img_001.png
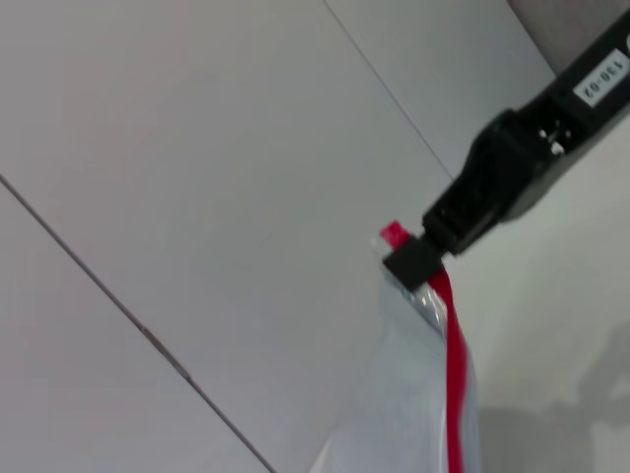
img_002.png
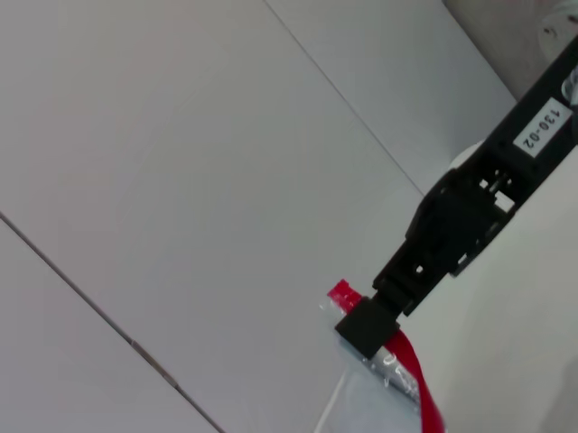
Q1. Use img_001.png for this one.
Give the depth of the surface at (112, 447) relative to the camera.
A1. 434 mm

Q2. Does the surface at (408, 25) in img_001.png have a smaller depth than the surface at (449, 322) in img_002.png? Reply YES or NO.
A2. NO

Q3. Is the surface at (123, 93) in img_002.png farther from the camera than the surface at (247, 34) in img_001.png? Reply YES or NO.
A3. NO

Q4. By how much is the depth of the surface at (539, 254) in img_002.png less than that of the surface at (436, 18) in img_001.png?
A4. 285 mm

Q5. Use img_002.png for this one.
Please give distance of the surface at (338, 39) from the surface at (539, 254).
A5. 414 mm

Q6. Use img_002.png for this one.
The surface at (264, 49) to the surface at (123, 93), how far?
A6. 226 mm

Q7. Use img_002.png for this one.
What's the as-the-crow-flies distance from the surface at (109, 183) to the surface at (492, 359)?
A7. 405 mm

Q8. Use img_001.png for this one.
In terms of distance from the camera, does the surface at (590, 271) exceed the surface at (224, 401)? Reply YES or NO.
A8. YES

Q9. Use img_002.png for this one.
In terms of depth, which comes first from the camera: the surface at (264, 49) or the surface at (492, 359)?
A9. The surface at (492, 359)

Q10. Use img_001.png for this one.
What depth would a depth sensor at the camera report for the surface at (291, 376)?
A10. 553 mm

